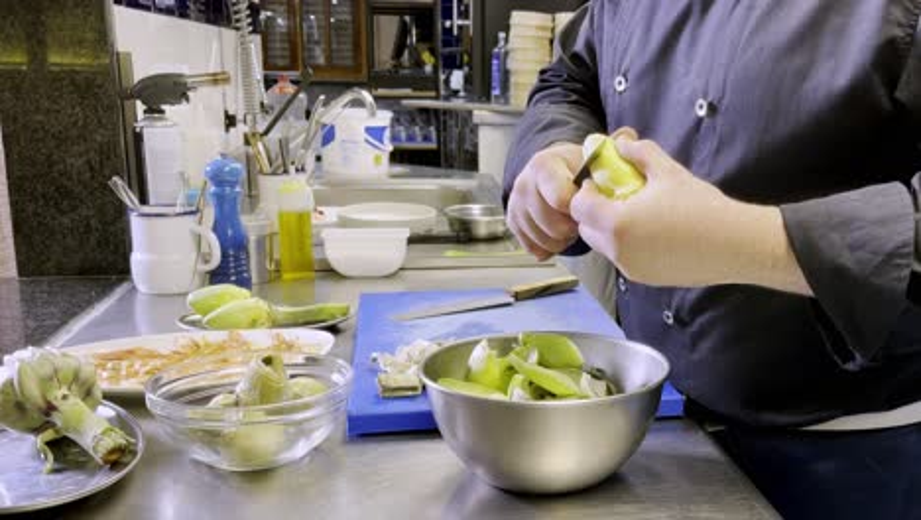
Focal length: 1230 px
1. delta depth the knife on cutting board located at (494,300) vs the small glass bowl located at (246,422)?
about 0.464 metres
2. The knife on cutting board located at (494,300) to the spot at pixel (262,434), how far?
about 0.514 metres
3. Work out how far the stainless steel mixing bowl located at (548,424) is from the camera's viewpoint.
about 0.970 metres
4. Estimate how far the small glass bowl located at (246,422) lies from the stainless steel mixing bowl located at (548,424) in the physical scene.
about 0.262 metres
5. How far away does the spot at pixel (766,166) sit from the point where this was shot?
about 1.174 metres
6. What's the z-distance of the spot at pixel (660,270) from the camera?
about 0.953 metres
